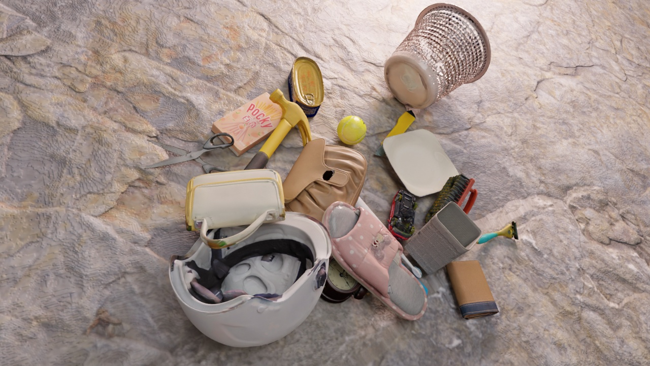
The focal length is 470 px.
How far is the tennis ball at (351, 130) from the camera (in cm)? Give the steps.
Endpoints: (351, 115), (351, 145)
Real size ≈ 6.8 cm
Size in pixels = 145 - 115 = 30 px
Distance from the camera = focal length · real size / size in pixels = 470 · 6.8 / 30 = 106.5 cm
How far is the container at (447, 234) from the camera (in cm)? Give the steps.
Endpoints: (415, 263), (469, 217)
Real size ≈ 14.0 cm
Size in pixels = √((469 - 415)² + (263 - 217)²) = 71 px
Distance from the camera = focal length · real size / size in pixels = 470 · 14.0 / 71 = 92.7 cm
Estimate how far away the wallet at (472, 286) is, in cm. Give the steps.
Endpoints: (460, 261), (481, 316)
Real size ≈ 12.2 cm
Size in pixels = √((481 - 460)² + (316 - 261)²) = 59 px
Distance from the camera = focal length · real size / size in pixels = 470 · 12.2 / 59 = 97.2 cm
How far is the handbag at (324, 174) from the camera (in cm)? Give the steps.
Endpoints: (341, 146), (316, 219)
Real size ≈ 15.2 cm
Size in pixels = √((341 - 316)² + (219 - 146)²) = 77 px
Distance from the camera = focal length · real size / size in pixels = 470 · 15.2 / 77 = 92.8 cm
